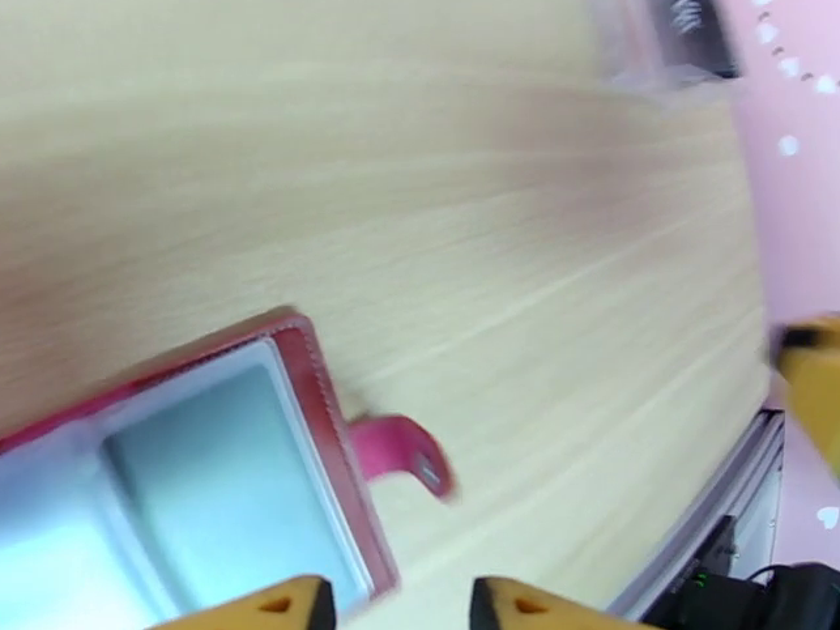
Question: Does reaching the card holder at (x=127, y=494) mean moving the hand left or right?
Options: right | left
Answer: left

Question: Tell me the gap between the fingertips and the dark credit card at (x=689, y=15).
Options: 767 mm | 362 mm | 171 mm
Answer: 362 mm

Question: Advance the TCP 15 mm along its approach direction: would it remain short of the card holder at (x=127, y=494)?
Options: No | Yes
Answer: Yes

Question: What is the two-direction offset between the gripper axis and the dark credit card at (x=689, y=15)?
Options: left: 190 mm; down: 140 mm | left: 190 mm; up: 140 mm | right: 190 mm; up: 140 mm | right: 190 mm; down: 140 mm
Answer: right: 190 mm; up: 140 mm

